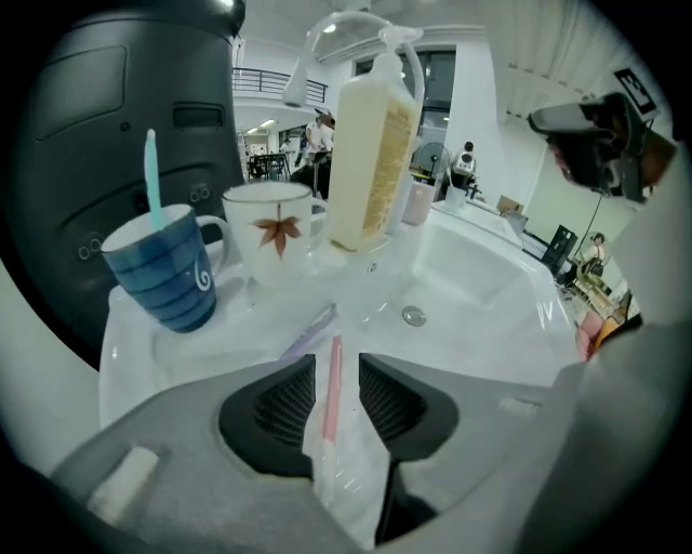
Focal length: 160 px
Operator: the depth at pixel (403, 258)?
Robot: Roughly 37.0 cm from the viewpoint.
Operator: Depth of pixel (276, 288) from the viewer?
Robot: That's 16.7 cm.
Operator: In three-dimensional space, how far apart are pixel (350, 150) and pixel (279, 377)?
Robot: Somewhere around 22.6 cm.
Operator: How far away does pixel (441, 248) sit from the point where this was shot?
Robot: I'd say 41.1 cm.
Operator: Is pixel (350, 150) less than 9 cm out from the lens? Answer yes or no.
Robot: no
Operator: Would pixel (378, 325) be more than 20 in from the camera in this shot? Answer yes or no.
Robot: no
